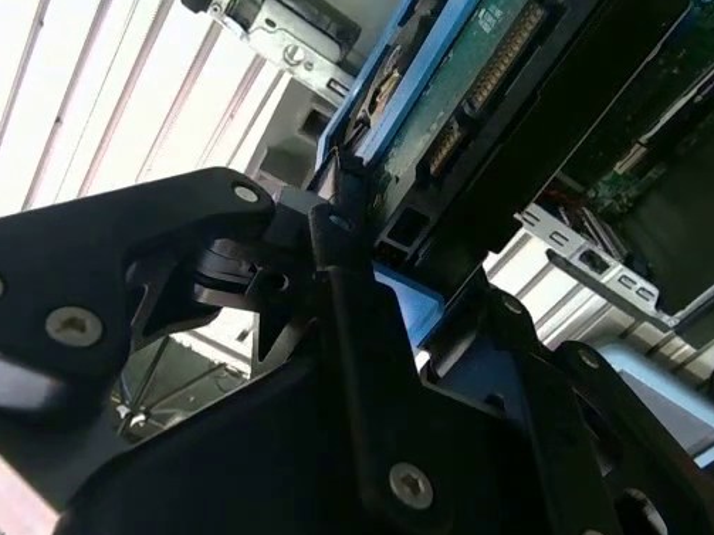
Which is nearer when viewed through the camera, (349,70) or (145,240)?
(145,240)

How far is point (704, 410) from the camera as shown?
57.7 cm

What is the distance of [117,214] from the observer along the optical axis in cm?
8.8

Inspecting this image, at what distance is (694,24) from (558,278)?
244 mm

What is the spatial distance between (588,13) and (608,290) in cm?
29.6

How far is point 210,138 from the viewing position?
0.479 meters

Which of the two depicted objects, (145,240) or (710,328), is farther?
(710,328)

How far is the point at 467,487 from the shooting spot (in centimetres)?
7.6

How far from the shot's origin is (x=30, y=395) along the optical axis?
0.063m

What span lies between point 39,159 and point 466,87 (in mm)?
494

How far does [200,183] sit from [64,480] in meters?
0.058

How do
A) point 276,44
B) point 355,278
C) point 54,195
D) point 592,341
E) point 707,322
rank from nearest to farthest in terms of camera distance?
point 355,278 < point 276,44 < point 707,322 < point 54,195 < point 592,341

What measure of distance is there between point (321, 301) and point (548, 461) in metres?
0.042

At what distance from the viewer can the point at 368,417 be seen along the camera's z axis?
0.072m

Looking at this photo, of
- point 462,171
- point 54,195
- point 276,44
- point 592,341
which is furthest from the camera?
point 592,341

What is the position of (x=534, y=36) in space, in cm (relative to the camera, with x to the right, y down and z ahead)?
(3.4, -4.4, 10.4)

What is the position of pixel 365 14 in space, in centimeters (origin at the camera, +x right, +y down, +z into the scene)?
(0.4, -12.3, 27.0)

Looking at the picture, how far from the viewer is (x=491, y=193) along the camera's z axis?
0.120 m

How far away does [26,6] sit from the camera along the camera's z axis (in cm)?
42.6

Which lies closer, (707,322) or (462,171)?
(462,171)

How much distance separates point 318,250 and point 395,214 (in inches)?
0.98

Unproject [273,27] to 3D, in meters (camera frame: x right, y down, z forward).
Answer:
(-0.040, -0.114, 0.263)

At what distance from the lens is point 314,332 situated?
0.301 ft
